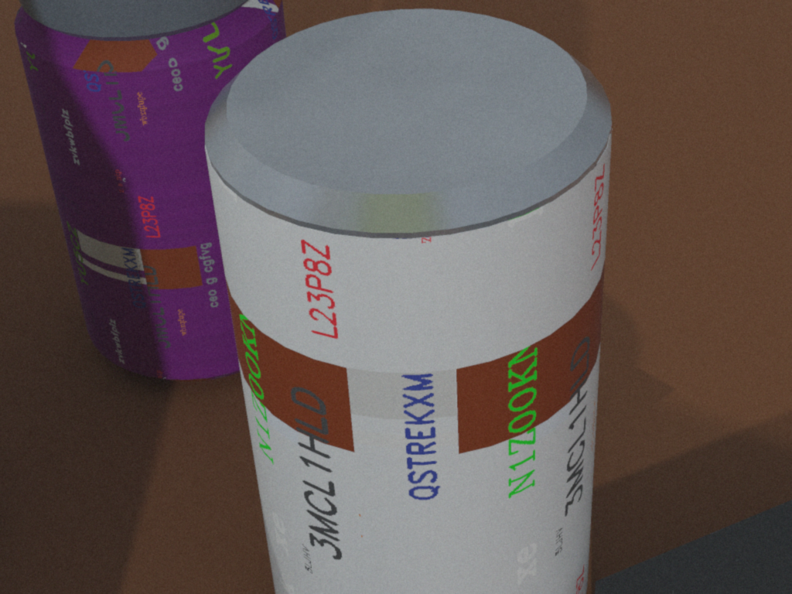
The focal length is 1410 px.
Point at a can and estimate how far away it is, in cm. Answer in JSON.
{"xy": [417, 300], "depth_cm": 21.1}
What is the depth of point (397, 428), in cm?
22.7
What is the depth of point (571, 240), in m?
0.218
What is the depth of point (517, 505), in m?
0.245
